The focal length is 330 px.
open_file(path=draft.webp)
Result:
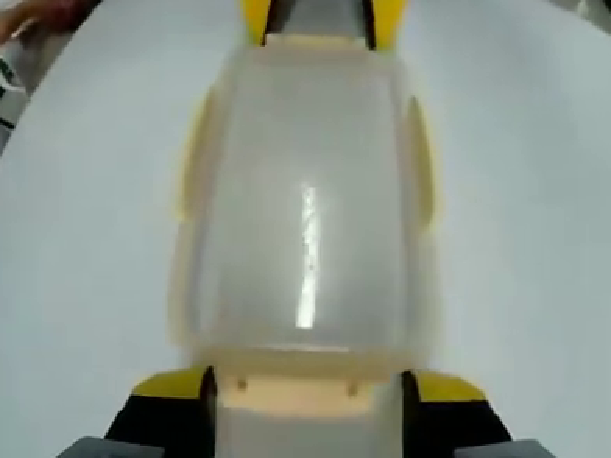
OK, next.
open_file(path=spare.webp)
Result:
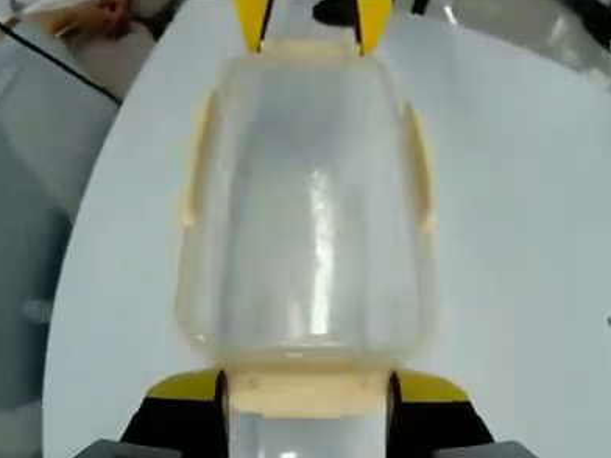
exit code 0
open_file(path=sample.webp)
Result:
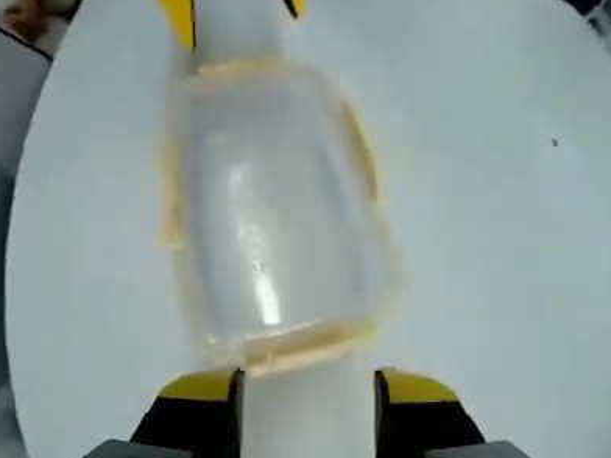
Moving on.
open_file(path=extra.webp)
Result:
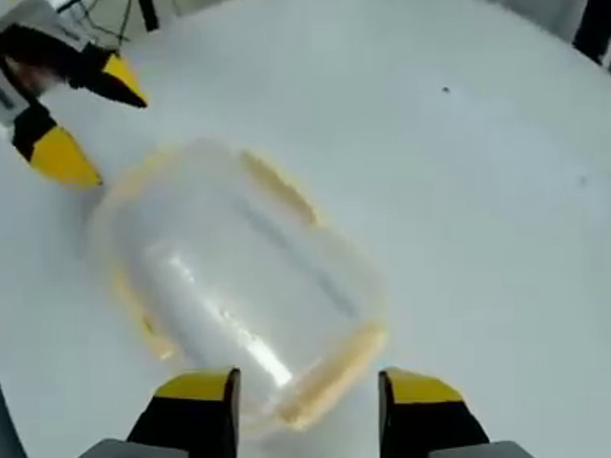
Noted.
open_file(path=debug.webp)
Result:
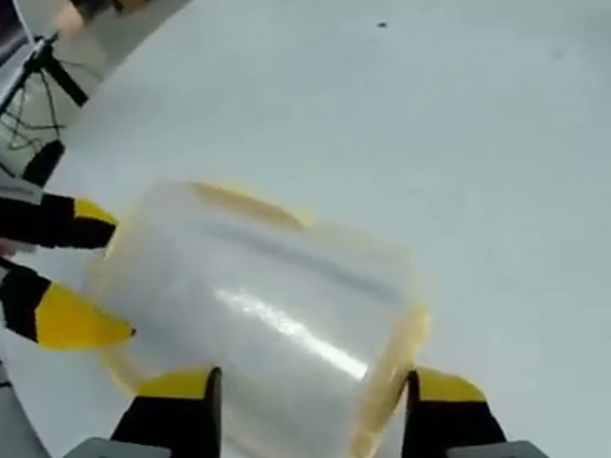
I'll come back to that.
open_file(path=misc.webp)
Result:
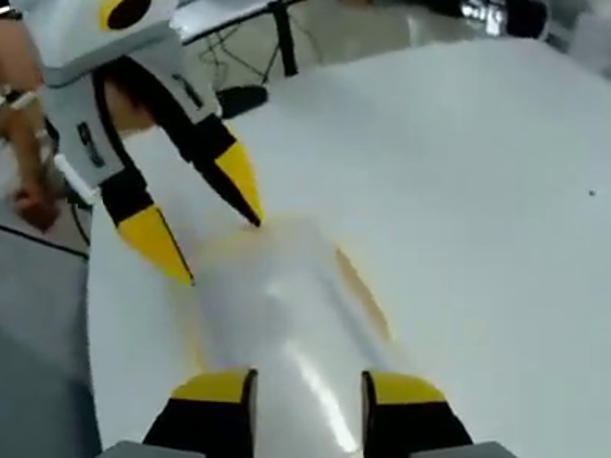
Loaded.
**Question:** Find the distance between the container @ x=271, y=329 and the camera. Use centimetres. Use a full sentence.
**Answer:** The camera is separated from the container @ x=271, y=329 by 25.5 centimeters.

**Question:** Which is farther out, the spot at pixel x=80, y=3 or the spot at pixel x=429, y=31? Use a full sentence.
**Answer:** When the spot at pixel x=80, y=3 and the spot at pixel x=429, y=31 are compared by camera distance, the farther is the spot at pixel x=429, y=31.

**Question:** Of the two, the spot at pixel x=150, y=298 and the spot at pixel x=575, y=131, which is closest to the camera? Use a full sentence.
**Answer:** Of the spot at pixel x=150, y=298 and the spot at pixel x=575, y=131, the camera is closer to the spot at pixel x=150, y=298.

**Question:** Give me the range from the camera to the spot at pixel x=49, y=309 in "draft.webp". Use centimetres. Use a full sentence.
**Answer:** Along the camera's viewing axis, the spot at pixel x=49, y=309 in "draft.webp" is 12.9 centimeters out.

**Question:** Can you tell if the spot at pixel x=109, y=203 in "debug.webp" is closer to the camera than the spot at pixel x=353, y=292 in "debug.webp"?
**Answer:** No.

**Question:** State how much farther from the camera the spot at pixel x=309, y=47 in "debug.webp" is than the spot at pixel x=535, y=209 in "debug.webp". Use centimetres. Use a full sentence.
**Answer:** Seen from the camera, the spot at pixel x=309, y=47 in "debug.webp" lies further off than the spot at pixel x=535, y=209 in "debug.webp" by about 15.0 centimeters.

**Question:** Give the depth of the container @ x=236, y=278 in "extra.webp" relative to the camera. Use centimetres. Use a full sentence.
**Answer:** Seen from the camera, the container @ x=236, y=278 in "extra.webp" lies at a depth of 23.5 centimeters.

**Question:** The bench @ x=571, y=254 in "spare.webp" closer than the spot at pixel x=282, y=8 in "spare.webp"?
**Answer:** Yes.

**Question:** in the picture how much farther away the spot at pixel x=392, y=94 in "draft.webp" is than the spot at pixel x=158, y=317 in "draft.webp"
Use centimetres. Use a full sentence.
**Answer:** The front-to-back separation from the spot at pixel x=158, y=317 in "draft.webp" back to the spot at pixel x=392, y=94 in "draft.webp" is 4.3 centimeters.

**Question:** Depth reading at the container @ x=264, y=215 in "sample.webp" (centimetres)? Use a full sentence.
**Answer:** From the lens, the container @ x=264, y=215 in "sample.webp" is about 23.5 centimeters away.

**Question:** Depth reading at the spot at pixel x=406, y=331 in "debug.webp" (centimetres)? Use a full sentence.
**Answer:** The range from the camera to the spot at pixel x=406, y=331 in "debug.webp" is 18.0 centimeters.

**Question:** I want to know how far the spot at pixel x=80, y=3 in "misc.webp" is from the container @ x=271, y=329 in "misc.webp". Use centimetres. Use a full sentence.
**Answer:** As the crow flies, the spot at pixel x=80, y=3 in "misc.webp" to the container @ x=271, y=329 in "misc.webp" is 24.8 centimeters.

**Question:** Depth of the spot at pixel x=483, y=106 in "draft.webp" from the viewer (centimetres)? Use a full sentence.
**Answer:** The spot at pixel x=483, y=106 in "draft.webp" has a depth from the camera of 17.5 centimeters.

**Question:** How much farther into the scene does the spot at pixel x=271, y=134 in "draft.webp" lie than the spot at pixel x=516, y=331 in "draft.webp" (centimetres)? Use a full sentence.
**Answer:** The depth of the spot at pixel x=271, y=134 in "draft.webp" exceeds that of the spot at pixel x=516, y=331 in "draft.webp" by 3.4 centimeters.

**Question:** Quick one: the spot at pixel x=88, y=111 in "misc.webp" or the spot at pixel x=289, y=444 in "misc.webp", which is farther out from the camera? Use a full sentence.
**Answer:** Between the spot at pixel x=289, y=444 in "misc.webp" and the spot at pixel x=88, y=111 in "misc.webp", the one lying at greater depth is the spot at pixel x=289, y=444 in "misc.webp".

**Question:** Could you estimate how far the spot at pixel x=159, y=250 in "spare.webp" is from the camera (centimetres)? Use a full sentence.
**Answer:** From the look of it, the spot at pixel x=159, y=250 in "spare.webp" is 25.8 centimeters from the camera.

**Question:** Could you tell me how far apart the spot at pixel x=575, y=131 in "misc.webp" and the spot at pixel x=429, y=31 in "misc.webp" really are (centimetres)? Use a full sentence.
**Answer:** The vector from the spot at pixel x=575, y=131 in "misc.webp" to the spot at pixel x=429, y=31 in "misc.webp" has a length of 338.8 centimeters.

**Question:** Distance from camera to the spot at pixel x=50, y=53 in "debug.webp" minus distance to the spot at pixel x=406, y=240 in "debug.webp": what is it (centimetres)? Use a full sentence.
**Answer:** Measured from the camera, the spot at pixel x=50, y=53 in "debug.webp" sits behind the spot at pixel x=406, y=240 in "debug.webp" by 31.2 centimeters.

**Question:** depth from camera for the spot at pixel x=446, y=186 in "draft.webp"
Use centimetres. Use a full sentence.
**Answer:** Measured from the camera, the spot at pixel x=446, y=186 in "draft.webp" is 15.3 centimeters away.

